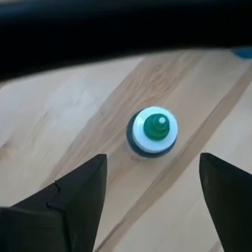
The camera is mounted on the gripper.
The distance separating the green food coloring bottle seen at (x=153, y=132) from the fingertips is 3.1 cm.
